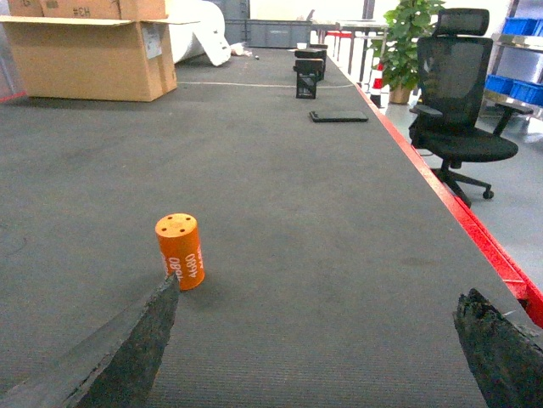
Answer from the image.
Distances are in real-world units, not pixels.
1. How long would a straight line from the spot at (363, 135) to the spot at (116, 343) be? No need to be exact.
Somewhere around 92cm.
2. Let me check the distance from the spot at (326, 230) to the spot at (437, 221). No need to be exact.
About 19cm.
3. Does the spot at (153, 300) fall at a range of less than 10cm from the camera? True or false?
true
